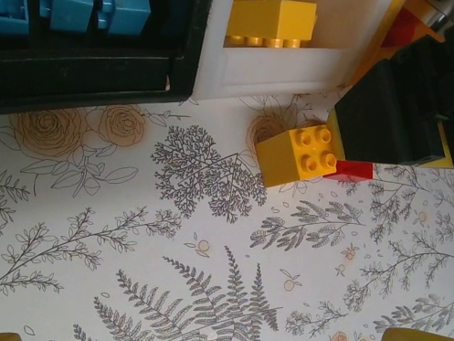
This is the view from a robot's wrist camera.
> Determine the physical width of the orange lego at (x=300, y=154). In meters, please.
0.031 m.
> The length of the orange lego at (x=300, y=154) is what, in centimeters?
5.0 cm.
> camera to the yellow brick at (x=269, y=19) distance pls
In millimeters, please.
200 mm.
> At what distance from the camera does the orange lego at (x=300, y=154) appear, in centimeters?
22.1 cm.
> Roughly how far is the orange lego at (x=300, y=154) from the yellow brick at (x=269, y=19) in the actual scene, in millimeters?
79 mm.
